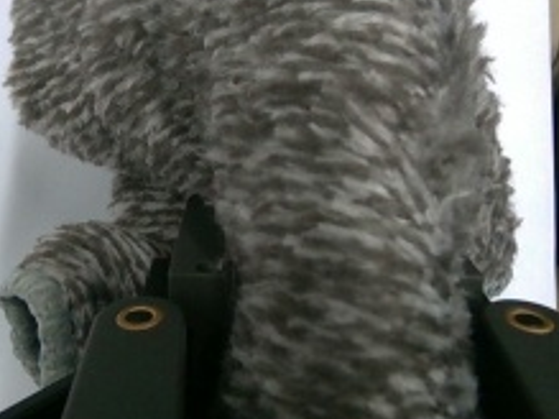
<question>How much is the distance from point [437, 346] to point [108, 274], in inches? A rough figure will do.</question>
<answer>2 inches</answer>
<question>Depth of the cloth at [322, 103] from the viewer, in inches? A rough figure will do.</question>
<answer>3 inches</answer>
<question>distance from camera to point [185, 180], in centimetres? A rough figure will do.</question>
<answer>10 centimetres</answer>
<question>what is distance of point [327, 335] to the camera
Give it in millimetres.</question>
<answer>67 millimetres</answer>
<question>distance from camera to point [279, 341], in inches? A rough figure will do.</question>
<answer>3 inches</answer>
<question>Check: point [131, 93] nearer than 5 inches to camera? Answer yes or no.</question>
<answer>yes</answer>
